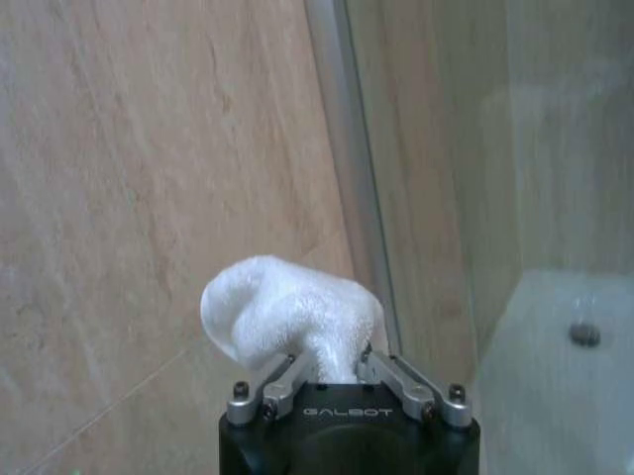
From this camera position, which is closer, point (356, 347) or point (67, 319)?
point (356, 347)

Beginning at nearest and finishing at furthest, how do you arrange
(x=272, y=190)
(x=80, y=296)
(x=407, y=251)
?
(x=80, y=296)
(x=272, y=190)
(x=407, y=251)

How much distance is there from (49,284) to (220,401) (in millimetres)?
161

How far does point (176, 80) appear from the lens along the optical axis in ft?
0.923

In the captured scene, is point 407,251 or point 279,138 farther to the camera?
point 407,251

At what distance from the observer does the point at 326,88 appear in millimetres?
403

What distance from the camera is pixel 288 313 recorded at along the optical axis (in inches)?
7.23

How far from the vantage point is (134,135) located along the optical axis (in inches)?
10.20

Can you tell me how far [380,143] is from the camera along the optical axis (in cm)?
41.1

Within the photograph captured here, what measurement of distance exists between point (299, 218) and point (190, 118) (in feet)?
0.473

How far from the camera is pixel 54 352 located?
0.228 meters

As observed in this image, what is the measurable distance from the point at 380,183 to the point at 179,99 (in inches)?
9.81

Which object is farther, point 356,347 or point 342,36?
point 342,36

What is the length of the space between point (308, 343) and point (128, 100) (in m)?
0.210

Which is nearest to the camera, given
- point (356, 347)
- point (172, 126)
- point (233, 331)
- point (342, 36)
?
point (356, 347)

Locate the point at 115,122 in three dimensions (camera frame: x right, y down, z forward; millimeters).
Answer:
(-163, -68, 250)

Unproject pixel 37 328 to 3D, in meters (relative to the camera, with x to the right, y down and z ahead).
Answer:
(-0.199, 0.047, 0.221)

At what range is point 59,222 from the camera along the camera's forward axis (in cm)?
22.8

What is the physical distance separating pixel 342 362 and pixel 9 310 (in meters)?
0.222

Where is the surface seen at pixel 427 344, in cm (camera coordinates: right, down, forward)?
(14.7, 11.3, 45.4)

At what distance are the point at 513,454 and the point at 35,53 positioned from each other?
22.92 inches

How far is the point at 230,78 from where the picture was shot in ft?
1.038

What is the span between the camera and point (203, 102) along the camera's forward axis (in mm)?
298
